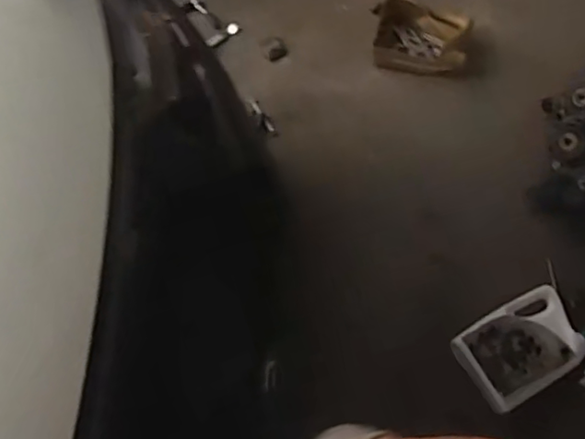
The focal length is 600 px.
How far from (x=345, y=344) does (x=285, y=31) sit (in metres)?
0.999

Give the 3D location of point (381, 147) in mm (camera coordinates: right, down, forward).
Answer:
(276, -222, 1836)

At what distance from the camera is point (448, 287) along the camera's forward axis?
5.607ft

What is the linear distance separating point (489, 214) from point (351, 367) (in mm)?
615

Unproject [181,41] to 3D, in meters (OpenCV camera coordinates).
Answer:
(-0.193, -0.309, 1.094)

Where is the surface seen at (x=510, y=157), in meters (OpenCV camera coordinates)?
(0.595, -0.170, 1.596)

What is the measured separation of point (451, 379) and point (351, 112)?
34.04 inches

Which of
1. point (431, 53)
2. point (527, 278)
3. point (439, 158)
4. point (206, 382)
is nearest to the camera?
point (206, 382)

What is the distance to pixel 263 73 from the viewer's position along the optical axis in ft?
6.472

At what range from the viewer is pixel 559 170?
59.20 inches

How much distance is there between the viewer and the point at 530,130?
158.5cm

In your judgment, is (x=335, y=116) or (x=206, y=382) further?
(x=335, y=116)

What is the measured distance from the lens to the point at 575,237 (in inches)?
58.87

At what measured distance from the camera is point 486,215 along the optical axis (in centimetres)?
164.8

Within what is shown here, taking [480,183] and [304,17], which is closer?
[480,183]

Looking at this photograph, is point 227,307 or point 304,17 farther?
point 304,17

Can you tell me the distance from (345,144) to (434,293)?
542mm

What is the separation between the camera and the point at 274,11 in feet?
6.445

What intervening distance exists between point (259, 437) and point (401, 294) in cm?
76.1

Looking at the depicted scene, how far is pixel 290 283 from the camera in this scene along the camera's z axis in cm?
172.8

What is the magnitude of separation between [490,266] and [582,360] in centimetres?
37.0

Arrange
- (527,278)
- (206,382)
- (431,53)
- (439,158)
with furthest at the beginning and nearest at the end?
(431,53) → (439,158) → (527,278) → (206,382)

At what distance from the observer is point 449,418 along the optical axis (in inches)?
64.08
